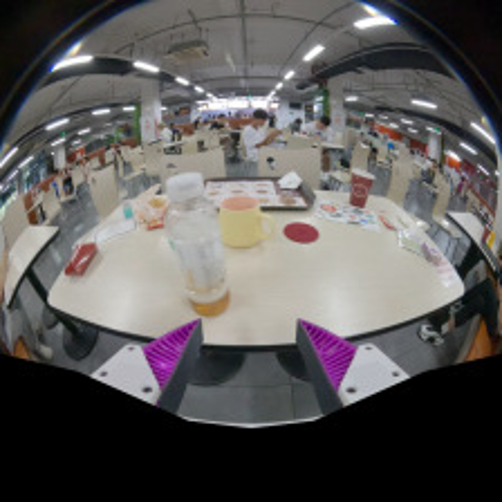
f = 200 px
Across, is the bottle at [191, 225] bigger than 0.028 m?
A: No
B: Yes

B

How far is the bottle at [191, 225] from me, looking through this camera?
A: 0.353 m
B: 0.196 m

B

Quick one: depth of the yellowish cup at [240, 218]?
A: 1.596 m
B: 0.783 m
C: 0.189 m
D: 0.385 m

D

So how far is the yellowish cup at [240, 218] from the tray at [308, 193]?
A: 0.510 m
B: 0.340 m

B

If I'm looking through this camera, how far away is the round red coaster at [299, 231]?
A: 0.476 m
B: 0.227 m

A

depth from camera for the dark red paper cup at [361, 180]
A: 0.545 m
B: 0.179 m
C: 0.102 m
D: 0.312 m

A

